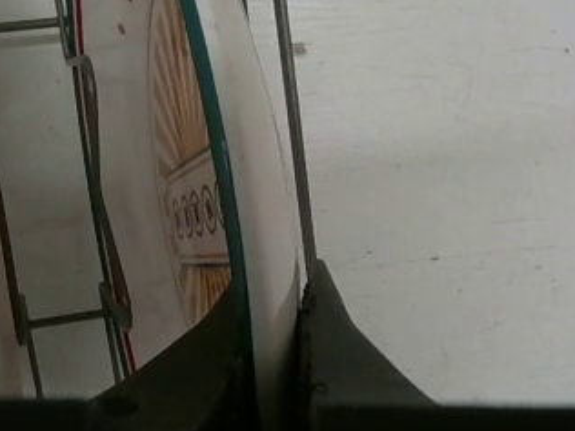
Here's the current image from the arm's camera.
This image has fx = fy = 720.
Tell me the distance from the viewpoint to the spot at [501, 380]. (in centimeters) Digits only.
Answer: 33.3
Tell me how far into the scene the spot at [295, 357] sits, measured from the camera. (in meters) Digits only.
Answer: 0.110
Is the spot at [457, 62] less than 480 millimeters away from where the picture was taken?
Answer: yes
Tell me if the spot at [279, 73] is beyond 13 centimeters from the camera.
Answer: yes
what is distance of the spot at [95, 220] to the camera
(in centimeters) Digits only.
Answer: 28.9
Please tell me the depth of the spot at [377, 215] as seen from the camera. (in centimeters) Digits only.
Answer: 30.8
